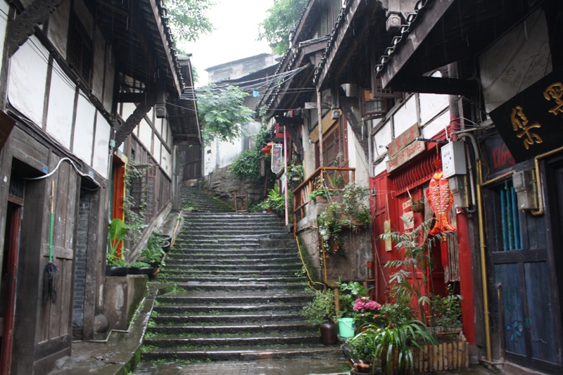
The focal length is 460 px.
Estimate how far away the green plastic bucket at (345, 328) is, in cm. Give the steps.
Edge pixels: (346, 317), (346, 338)
Real size ≈ 39.2 cm
Size in pixels = 338 - 317 = 21 px
Depth = focal length * real size / size in pixels = 460 * 39.2 / 21 = 858.7 cm
